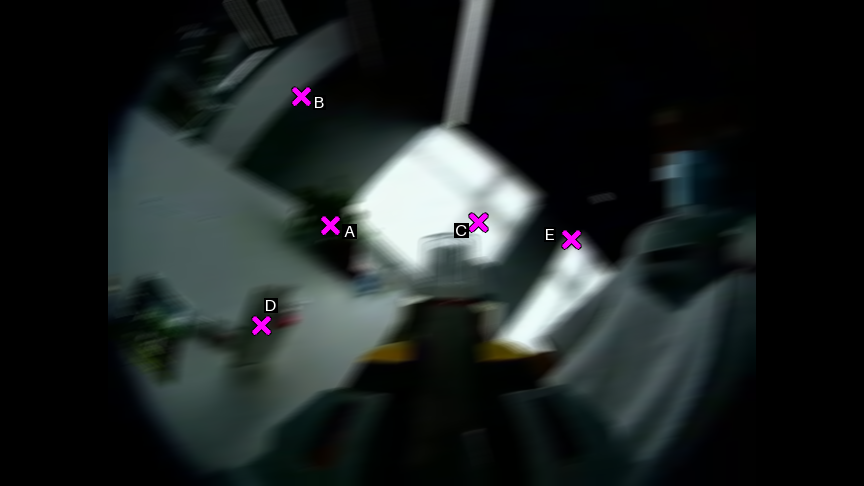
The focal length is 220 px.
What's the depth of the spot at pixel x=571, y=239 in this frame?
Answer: 8.4ft.
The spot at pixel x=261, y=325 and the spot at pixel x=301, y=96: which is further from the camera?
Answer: The spot at pixel x=301, y=96.
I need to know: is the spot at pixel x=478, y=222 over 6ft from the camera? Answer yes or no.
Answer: Yes.
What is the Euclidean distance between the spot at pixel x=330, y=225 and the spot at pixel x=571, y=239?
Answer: 9.5ft.
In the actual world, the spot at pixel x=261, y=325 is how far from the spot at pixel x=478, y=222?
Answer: 8.2ft.
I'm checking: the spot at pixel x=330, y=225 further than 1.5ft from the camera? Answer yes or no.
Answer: Yes.
